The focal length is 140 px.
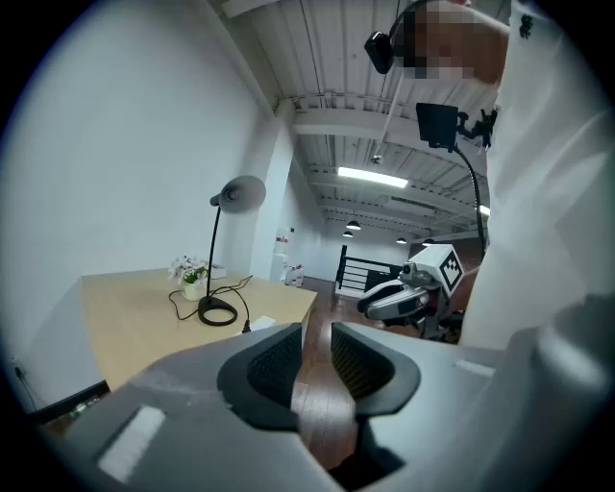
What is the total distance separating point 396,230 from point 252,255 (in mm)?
4214

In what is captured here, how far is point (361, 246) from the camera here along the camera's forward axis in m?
4.17

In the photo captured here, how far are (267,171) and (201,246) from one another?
974 millimetres

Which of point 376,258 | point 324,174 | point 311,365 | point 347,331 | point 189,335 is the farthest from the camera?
point 376,258

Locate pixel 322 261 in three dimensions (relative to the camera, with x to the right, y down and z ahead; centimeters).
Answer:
(41.4, 38.9, 422.3)

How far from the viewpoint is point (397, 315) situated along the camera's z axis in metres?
0.20

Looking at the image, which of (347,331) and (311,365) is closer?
(347,331)

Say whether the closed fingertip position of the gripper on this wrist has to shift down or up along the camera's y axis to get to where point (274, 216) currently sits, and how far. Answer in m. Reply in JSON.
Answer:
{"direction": "up", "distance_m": 0.442}

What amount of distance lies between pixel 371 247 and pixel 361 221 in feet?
2.71

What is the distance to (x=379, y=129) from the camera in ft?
4.50

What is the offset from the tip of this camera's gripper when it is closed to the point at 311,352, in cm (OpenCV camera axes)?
(2.8, 99.7, 118.3)

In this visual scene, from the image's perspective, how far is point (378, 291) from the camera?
0.825 ft

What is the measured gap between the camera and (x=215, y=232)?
52.7 centimetres

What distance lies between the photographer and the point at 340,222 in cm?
415.6

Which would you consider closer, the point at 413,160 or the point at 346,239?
the point at 413,160

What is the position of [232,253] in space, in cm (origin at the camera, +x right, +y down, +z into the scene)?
(-81.3, 4.9, 145.2)

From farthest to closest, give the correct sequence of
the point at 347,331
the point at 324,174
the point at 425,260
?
the point at 324,174 > the point at 425,260 > the point at 347,331

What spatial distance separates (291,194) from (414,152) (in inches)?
92.49

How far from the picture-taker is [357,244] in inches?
165.08

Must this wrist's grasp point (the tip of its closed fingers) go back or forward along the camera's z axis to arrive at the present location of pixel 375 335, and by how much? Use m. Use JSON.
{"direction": "back", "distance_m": 0.035}

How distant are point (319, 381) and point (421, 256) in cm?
130.9

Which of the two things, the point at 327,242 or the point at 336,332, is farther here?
the point at 327,242

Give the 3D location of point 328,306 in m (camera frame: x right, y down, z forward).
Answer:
(0.342, 0.989, 2.390)

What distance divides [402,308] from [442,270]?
10.2cm

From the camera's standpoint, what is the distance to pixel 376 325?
76.15 inches

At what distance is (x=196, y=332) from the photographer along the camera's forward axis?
1.119 ft

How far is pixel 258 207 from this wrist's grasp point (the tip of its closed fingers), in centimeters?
44.0
